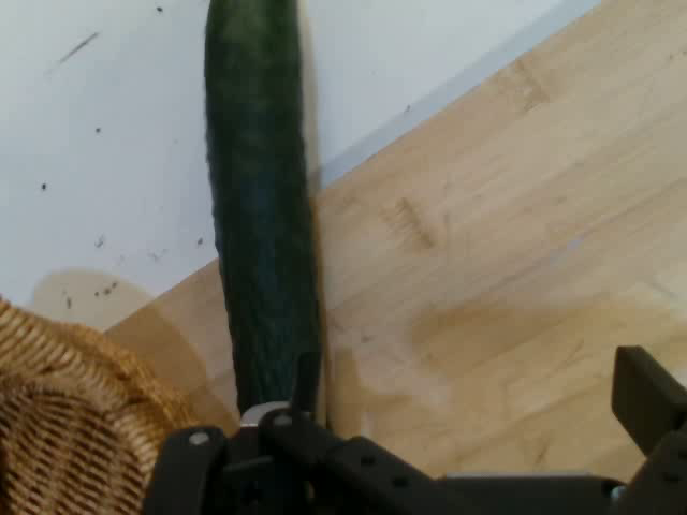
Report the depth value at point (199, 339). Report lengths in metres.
Roughly 0.288 m
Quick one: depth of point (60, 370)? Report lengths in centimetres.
Roughly 18.5 cm
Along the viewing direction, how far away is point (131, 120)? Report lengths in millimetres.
Roughly 321 mm
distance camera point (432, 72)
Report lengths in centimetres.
Roughly 27.7 cm
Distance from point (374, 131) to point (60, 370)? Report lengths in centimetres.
Roughly 16.1 cm
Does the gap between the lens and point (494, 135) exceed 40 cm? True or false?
False
